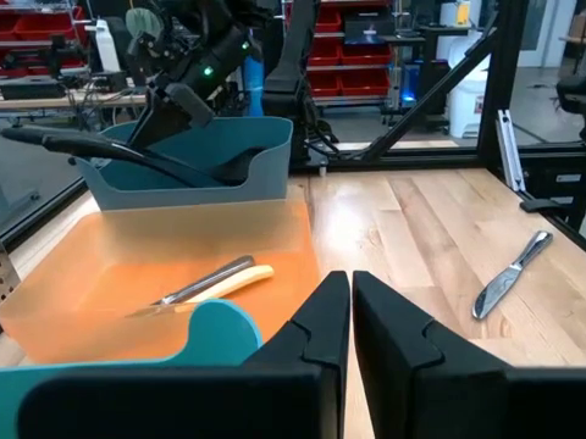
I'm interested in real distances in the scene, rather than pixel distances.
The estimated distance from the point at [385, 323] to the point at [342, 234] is 45.9 centimeters.
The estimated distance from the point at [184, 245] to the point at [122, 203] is 9.2 centimeters.
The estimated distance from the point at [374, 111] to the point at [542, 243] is 409.9 centimeters.
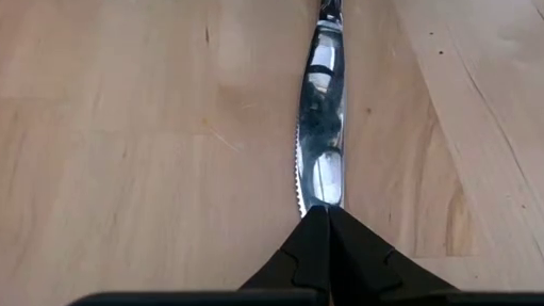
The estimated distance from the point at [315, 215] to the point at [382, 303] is 4.0 centimeters.
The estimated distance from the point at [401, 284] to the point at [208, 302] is 3.7 centimeters.
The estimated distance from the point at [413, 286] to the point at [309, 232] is 3.0 centimeters.
